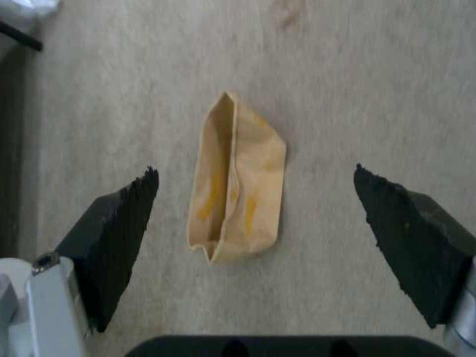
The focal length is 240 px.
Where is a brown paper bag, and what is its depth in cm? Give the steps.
Location: (235, 205)
Edge pixels: (195, 175), (282, 185)
Size in the image = sqrt((282 - 195)**2 + (185 - 175)**2) = 88 px
True size ~ 12.0 cm
Distance = focal length * true size / size in the image = 240 * 12.0 / 88 = 32.7 cm
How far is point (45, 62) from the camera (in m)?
0.705
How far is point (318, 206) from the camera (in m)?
0.315
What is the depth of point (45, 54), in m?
0.709
